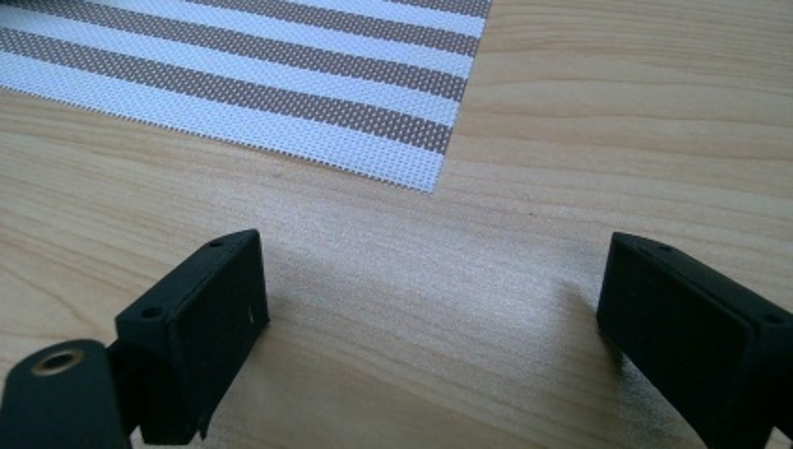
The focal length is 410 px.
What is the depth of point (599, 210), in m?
0.115
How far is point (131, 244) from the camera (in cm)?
11.0
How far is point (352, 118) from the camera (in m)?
0.131
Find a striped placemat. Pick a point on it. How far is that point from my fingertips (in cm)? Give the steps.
Where the fingertips would meet: at (427, 248), depth ~ 11.2 cm
Striped placemat: at (318, 79), depth ~ 13.9 cm
Forward = object depth - fingertip depth = 13.9 - 11.2 = 2.7 cm
Right of the fingertips ~ -3.5 cm
Down from the fingertips ~ -5.6 cm
Total distance = sqrt(forward**2 + right**2 + down**2) = sqrt(2.7**2 + (-3.5)**2 + (-5.6)**2) = 7.1 cm
